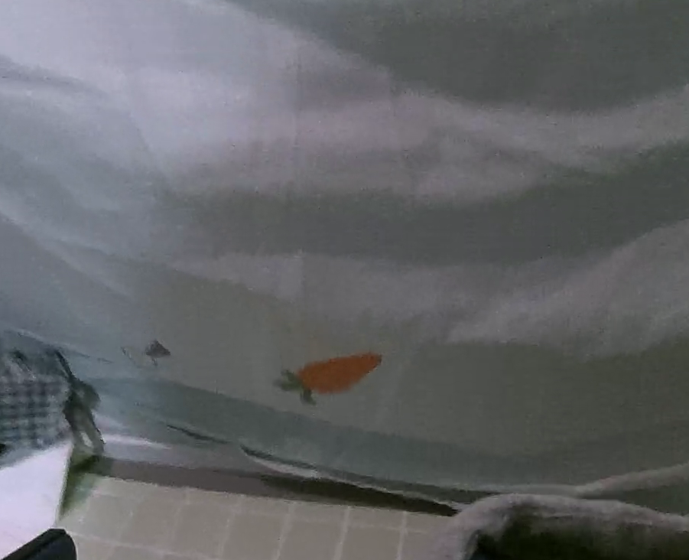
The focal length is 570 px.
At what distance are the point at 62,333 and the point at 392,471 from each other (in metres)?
0.252

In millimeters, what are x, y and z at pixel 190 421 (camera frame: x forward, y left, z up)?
(393, 110, -101)

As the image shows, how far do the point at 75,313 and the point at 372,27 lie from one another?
262 millimetres

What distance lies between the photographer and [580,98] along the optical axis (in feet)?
0.811

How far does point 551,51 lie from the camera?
242 mm

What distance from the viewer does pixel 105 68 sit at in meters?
0.272

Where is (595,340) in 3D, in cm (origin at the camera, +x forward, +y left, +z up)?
(28.1, -13.2, -2.5)

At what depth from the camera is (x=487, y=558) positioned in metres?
0.107

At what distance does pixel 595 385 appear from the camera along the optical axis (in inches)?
11.55

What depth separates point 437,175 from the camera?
268 millimetres

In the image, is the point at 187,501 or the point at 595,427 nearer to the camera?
the point at 595,427

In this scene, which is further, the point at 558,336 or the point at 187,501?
the point at 187,501

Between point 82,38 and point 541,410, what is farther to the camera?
point 541,410

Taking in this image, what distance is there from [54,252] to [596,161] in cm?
31.0

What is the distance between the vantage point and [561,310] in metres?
0.280

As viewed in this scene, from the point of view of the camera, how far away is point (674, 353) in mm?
276

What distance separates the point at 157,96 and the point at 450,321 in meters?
0.188

